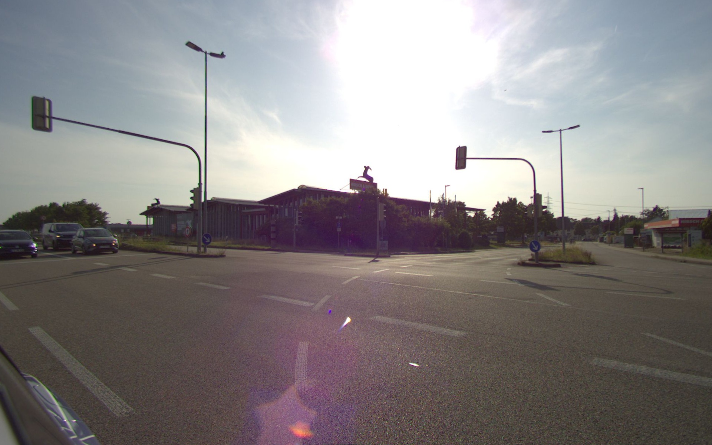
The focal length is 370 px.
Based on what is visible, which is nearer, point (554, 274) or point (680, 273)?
point (554, 274)

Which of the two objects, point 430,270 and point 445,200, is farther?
point 445,200

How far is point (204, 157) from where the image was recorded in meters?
19.3

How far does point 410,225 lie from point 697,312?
122 feet

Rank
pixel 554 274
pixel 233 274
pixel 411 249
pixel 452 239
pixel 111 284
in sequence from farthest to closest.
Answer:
pixel 452 239, pixel 411 249, pixel 554 274, pixel 233 274, pixel 111 284

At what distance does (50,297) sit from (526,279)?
40.3ft

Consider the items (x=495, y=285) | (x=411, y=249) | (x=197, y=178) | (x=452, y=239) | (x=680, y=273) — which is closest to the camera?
(x=495, y=285)

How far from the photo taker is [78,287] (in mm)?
9459

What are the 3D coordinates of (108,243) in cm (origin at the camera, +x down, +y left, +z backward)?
(126, 1391, -2131)

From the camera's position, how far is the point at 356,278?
10.5 meters

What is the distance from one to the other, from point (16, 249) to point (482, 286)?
23.7 m

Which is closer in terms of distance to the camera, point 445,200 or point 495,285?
point 495,285

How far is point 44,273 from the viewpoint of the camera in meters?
12.9

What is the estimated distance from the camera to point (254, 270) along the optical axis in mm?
12717

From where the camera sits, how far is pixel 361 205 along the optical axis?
3729 centimetres

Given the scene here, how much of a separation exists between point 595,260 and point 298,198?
43.2 m

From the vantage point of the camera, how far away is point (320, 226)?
120ft

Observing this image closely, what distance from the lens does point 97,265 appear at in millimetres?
15235

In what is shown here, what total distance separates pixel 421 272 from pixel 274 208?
170ft

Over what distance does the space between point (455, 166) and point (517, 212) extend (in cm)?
6564

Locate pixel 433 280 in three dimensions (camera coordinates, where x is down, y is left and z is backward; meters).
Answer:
(1.62, -2.34, -10.43)

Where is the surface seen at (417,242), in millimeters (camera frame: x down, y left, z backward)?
(2250, -7328, -40689)

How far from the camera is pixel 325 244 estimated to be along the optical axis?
37.7 meters
